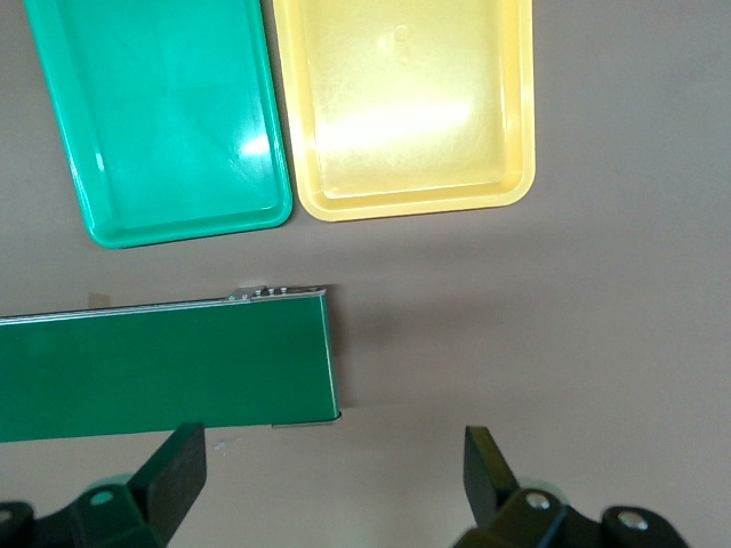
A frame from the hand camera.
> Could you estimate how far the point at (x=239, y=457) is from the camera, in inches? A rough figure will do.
24 inches
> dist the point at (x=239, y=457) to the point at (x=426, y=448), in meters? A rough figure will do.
0.26 meters
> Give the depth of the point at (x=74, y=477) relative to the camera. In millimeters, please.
630 millimeters
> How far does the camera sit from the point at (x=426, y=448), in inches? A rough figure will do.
23 inches
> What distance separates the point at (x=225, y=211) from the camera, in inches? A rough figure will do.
21 inches
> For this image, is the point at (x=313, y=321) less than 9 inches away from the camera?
no
